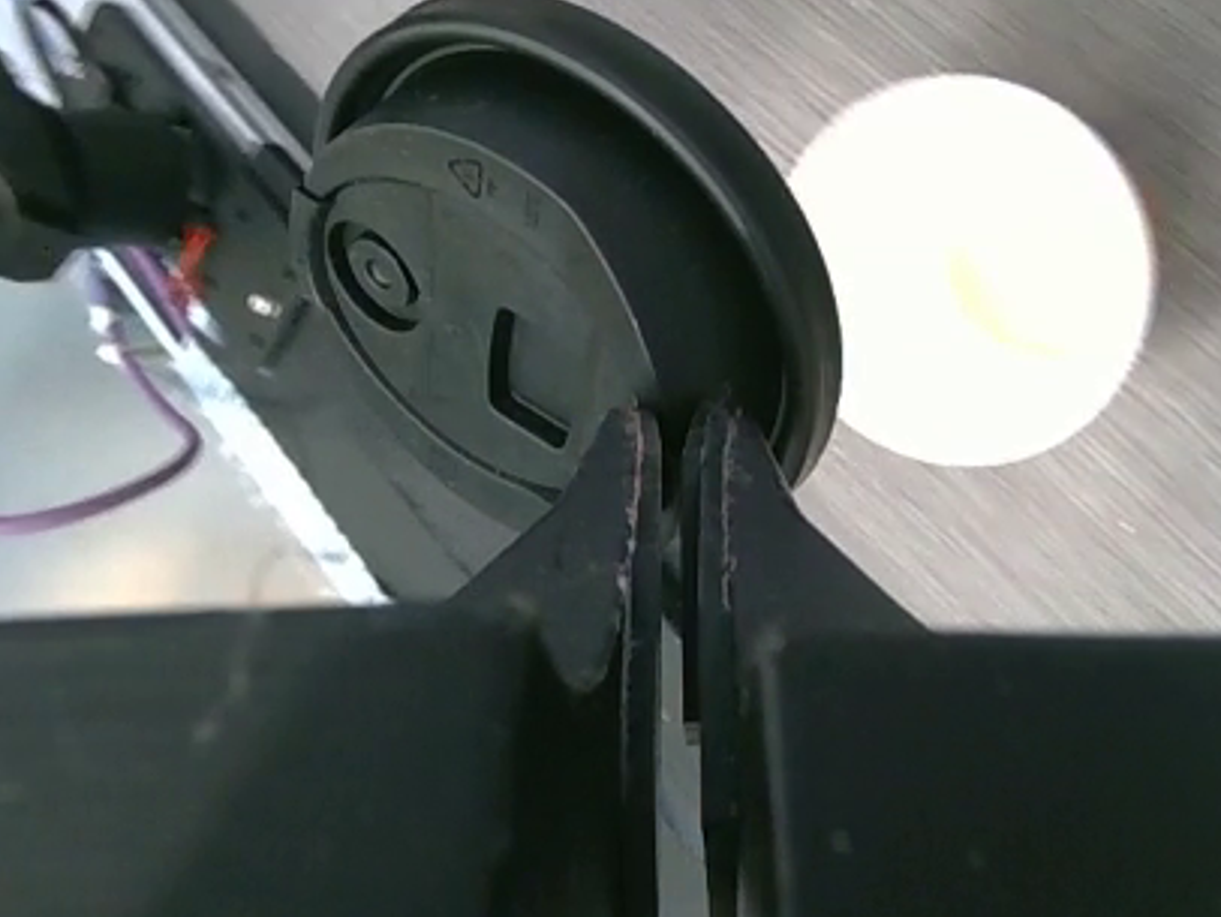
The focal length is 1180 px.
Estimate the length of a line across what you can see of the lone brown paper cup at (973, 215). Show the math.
True size ≈ 8.7 cm
Edge pixels: (943, 75), (1025, 457)
Apparent size = sqrt((1025 - 943)^2 + (457 - 75)^2) = 391 px
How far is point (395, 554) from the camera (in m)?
0.501
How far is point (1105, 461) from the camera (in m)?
0.343
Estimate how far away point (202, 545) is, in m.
0.575
